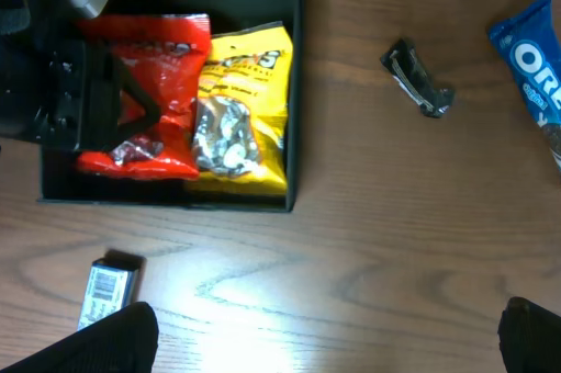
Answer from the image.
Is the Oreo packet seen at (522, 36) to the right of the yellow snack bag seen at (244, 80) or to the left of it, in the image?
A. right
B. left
A. right

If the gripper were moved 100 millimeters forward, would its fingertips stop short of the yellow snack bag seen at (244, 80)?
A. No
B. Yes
B. Yes

